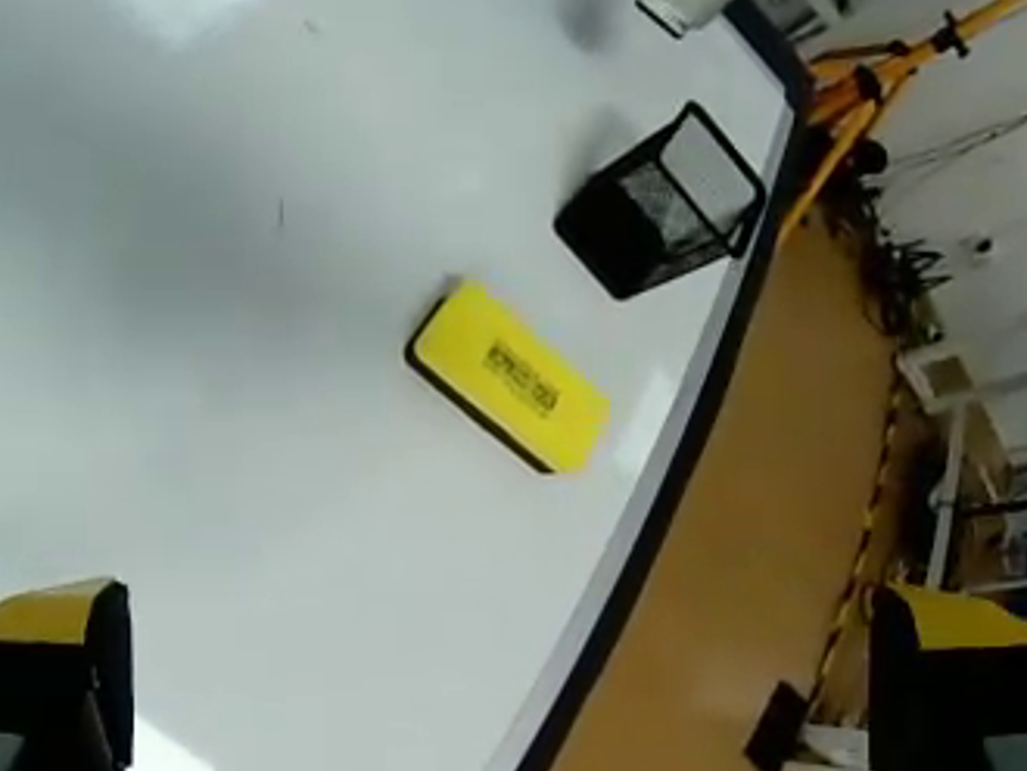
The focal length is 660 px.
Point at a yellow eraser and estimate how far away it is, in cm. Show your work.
Position in the image: (474, 352)
Endpoints: (434, 314), (593, 453)
Size in the image = √((593 − 434)² + (453 − 314)²) = 211 px
Physical size ≈ 11.4 cm
Distance from the camera = focal length × physical size / size in the image = 660 × 11.4 / 211 = 35.7 cm
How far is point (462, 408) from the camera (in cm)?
34.1
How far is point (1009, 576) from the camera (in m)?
2.464
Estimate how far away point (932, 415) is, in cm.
235.7
